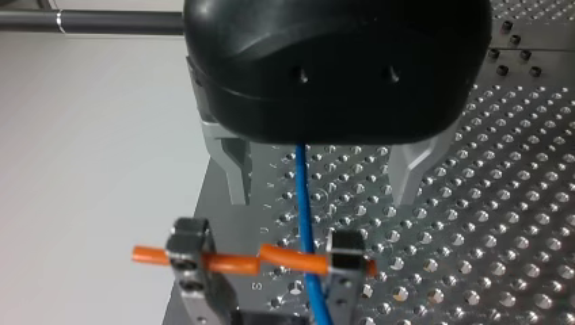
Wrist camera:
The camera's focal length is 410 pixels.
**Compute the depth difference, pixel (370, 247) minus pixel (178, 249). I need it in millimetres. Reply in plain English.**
The gap is 196 millimetres.

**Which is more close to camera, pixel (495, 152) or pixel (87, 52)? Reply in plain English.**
Pixel (495, 152) is nearer.

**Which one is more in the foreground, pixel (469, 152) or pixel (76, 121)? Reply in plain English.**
Pixel (469, 152) is in front.

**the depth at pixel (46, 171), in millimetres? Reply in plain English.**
Around 323 millimetres.

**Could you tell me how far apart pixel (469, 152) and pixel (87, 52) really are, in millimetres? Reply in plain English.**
roughly 411 millimetres

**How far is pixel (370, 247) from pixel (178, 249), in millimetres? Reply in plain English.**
Estimated: 210 millimetres.

